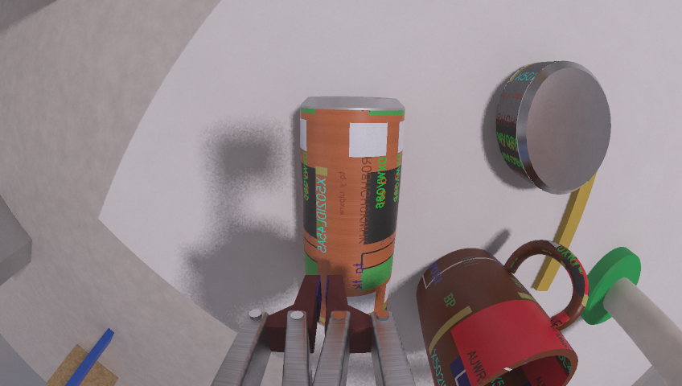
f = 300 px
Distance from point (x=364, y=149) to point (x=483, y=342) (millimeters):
110 millimetres
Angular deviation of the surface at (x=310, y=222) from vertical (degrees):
39 deg
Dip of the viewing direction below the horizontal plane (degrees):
70 deg
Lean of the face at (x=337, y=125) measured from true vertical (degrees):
75 deg
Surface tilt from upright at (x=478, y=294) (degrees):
2 deg
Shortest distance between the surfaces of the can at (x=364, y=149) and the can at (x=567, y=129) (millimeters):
66 millimetres
